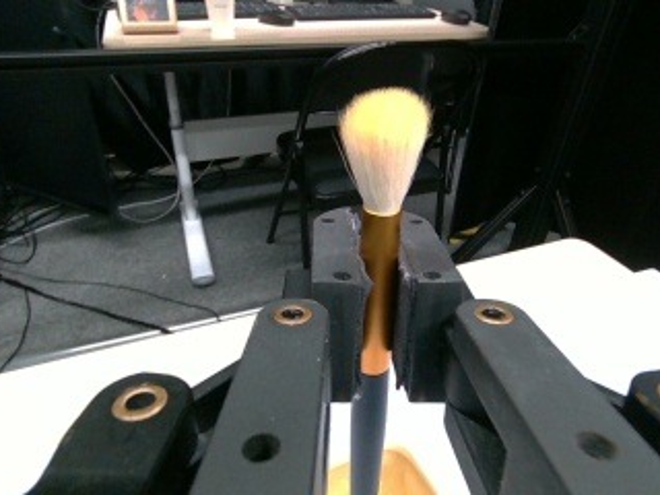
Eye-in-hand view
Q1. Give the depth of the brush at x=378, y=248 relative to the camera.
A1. Around 93 mm.

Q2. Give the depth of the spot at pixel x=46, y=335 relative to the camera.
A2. Around 1213 mm.

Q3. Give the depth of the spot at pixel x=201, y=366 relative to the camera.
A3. Around 397 mm.

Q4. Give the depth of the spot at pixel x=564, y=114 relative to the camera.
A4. Around 1225 mm.

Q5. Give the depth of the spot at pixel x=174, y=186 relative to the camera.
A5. Around 1911 mm.

